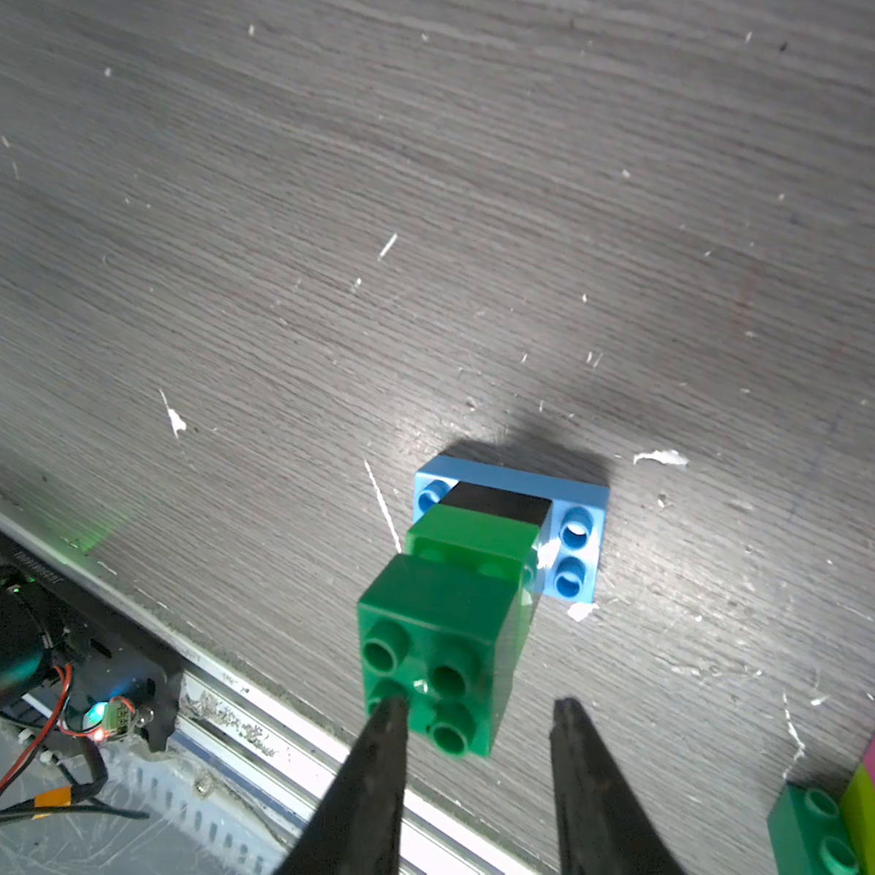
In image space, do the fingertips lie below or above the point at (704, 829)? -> above
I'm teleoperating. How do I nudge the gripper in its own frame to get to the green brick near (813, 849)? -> 3.9 in right; 3.2 in down; 0.8 in forward
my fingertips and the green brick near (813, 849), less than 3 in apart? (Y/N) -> N
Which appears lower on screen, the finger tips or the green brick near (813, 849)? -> the green brick near (813, 849)
